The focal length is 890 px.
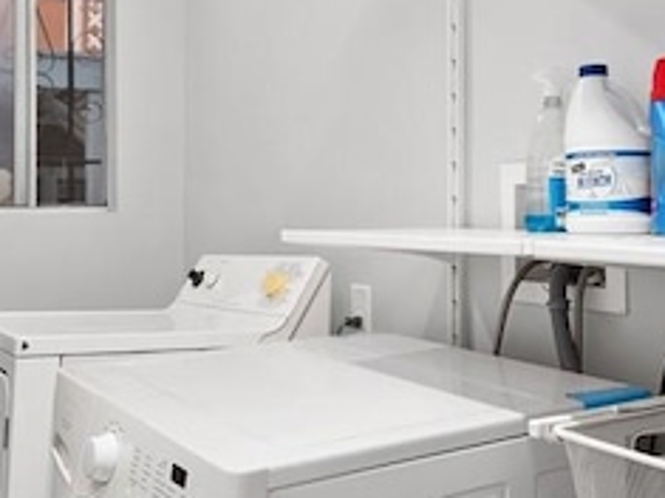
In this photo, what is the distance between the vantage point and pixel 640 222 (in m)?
1.27

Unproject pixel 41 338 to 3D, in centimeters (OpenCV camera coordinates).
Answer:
(-56, 17, 177)

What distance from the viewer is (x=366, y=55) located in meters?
2.20

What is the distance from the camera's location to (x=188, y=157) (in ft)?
10.6

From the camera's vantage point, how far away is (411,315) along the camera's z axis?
2.08 meters

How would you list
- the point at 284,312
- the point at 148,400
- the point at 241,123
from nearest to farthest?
the point at 148,400 → the point at 284,312 → the point at 241,123

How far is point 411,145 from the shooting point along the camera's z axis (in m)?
2.05

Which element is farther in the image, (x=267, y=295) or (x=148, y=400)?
(x=267, y=295)

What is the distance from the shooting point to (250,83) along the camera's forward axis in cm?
278

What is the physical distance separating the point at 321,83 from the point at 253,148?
17.9 inches

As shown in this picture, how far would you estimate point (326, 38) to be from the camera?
236 cm

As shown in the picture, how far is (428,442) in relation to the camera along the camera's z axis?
113 centimetres

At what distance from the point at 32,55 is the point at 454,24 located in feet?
5.87

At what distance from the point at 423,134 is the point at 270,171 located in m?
0.78

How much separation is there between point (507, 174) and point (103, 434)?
0.90 m

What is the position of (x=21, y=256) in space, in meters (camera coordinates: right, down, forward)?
(-1.01, 0.02, 2.97)

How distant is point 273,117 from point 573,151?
1.45 metres

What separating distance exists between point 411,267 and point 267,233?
746mm

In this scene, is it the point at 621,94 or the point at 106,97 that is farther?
the point at 106,97

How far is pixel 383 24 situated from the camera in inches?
83.7

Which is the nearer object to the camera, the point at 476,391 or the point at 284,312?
the point at 476,391

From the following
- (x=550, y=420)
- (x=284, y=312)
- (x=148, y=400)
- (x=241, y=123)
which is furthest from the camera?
(x=241, y=123)

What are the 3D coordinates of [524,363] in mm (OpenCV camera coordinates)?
(355, 207, 1629)
